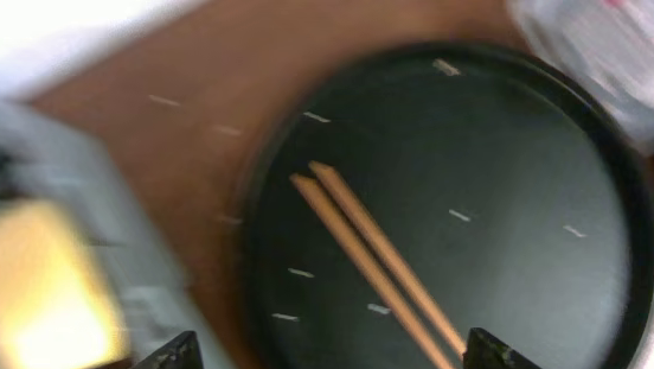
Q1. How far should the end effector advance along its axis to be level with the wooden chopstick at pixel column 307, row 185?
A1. 24.2cm.

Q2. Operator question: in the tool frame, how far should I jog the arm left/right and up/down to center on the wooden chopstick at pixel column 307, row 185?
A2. 2.5cm left, then 5.3cm down.

